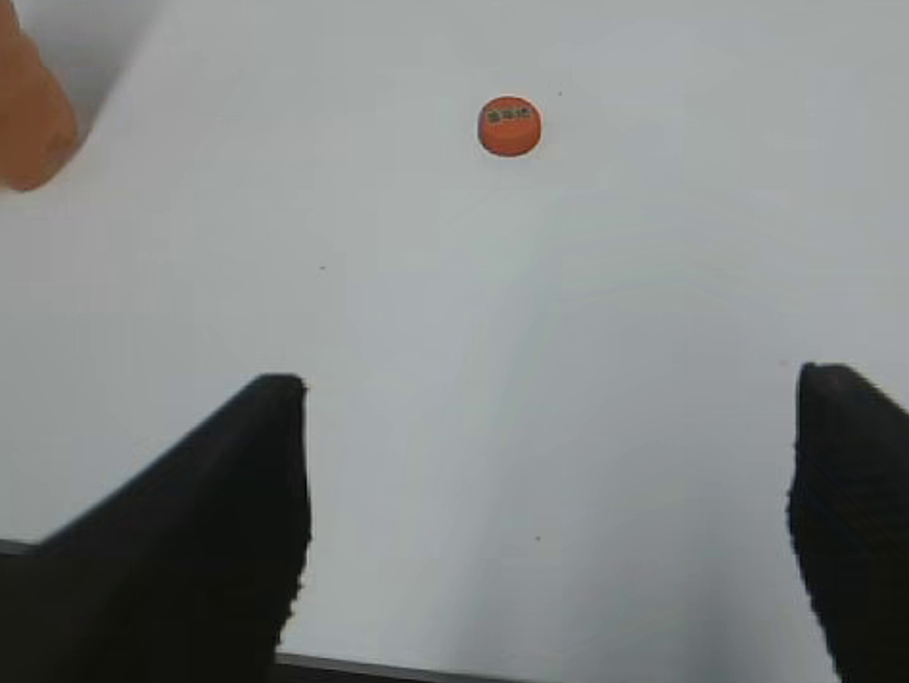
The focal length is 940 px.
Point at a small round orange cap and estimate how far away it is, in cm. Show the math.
Location: (509, 129)
Endpoints: (480, 126), (541, 126)
Size in the image = 541 − 480 = 61 px
True size ≈ 2.9 cm
Distance = focal length × true size / size in the image = 940 × 2.9 / 61 = 44.7 cm
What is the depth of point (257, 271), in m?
0.393
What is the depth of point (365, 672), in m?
0.312
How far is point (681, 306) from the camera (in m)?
0.396
